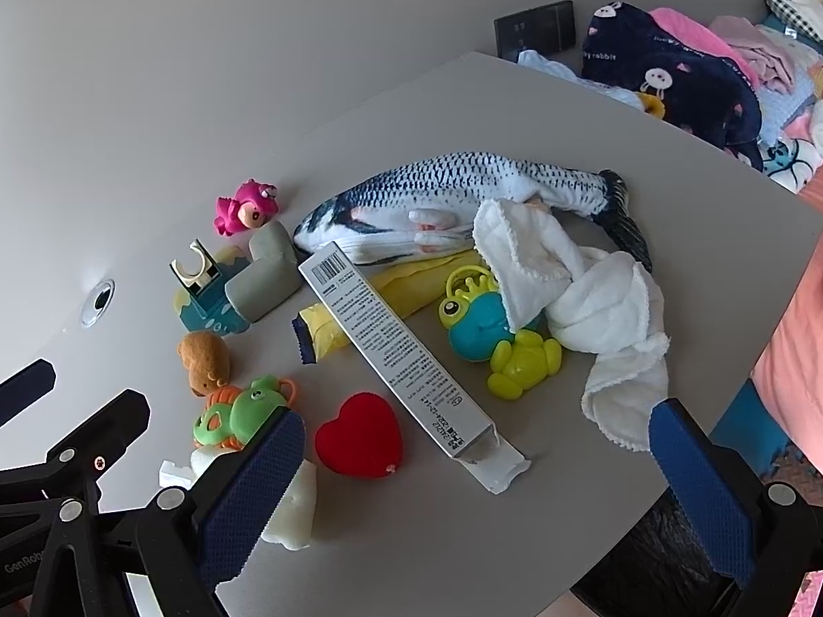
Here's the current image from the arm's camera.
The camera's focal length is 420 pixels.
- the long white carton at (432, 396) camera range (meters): 0.199
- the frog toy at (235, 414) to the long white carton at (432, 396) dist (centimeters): 11.9
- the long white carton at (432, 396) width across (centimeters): 2.7
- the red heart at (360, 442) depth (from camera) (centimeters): 19.9
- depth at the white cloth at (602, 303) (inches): 8.1
